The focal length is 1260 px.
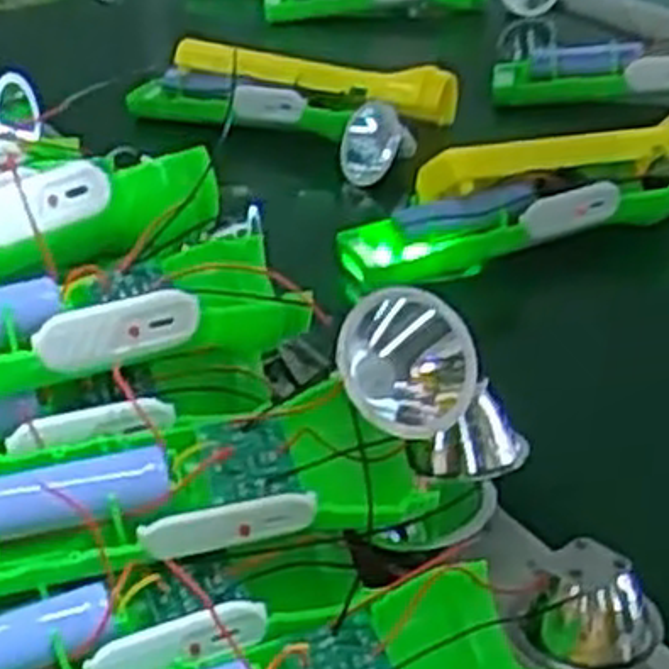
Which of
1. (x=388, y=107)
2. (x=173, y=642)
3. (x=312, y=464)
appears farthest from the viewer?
(x=388, y=107)

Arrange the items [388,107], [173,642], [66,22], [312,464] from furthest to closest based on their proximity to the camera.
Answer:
[66,22]
[388,107]
[312,464]
[173,642]

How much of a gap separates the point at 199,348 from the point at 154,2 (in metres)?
0.874

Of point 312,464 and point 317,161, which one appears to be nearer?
point 312,464

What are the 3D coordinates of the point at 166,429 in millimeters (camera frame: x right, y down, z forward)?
(-52, 29, 390)

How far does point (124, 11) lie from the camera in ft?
4.121

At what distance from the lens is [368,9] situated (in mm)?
999

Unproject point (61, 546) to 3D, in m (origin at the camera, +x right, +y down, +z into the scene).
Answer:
(-0.078, 0.061, 0.360)

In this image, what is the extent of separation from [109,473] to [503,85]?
0.498 m

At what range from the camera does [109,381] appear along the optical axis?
15.95 inches

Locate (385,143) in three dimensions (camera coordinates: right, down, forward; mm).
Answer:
(28, -105, 704)

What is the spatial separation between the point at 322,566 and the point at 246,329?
0.081m

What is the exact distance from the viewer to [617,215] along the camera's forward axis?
2.014ft

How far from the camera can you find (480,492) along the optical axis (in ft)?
1.289

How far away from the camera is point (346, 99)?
755mm

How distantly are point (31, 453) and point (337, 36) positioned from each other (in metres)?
0.713

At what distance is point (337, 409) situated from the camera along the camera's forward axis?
37.9 cm

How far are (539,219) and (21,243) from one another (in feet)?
0.864

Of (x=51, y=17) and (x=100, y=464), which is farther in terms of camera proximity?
(x=51, y=17)

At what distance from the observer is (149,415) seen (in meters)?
0.391

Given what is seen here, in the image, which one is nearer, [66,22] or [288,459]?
[288,459]

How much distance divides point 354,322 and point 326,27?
27.04 inches

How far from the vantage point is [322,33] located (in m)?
1.031
